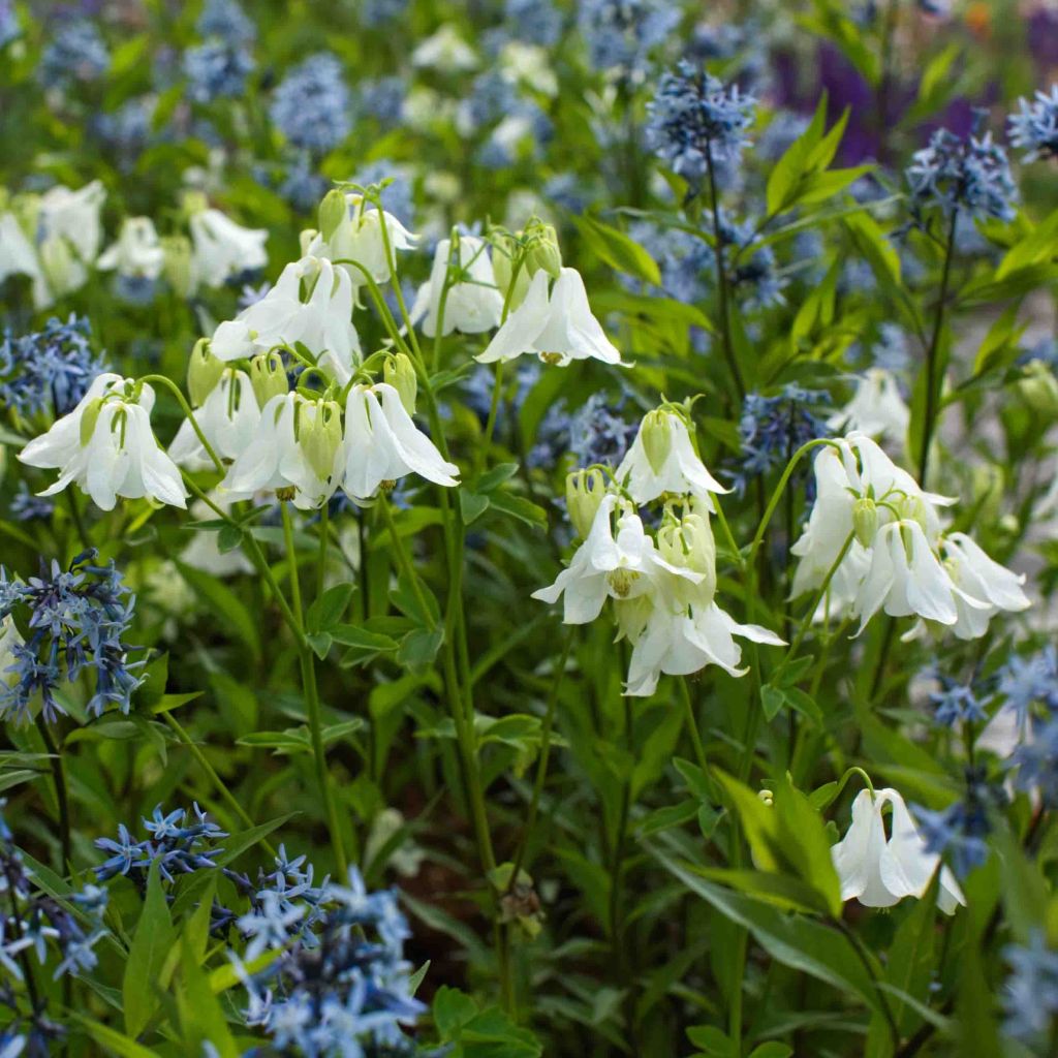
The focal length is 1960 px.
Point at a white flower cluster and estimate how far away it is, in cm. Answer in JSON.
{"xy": [652, 562], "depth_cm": 67.5}
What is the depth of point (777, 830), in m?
0.62
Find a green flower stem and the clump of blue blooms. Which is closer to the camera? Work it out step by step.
Green flower stem: pixel (311, 699), depth ~ 77.8 cm
Clump of blue blooms: pixel (162, 846), depth ~ 70.7 cm
Compare the depths: 70.7 < 77.8
Answer: clump of blue blooms
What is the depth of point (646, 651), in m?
0.70
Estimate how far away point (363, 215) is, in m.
0.77
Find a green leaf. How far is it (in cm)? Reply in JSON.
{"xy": [147, 956], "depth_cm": 65.5}
